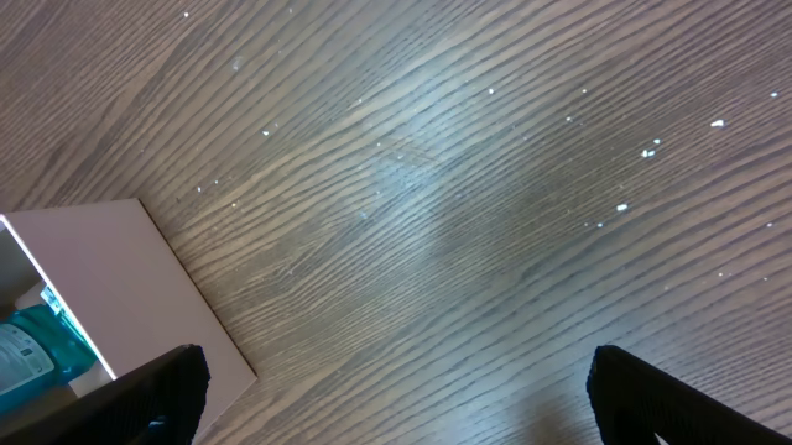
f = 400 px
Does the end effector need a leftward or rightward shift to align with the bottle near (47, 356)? Left for the bottle near (47, 356).
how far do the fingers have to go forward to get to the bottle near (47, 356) Close to 181 mm.
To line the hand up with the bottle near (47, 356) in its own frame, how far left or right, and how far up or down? It's 289 mm to the left and 169 mm down.
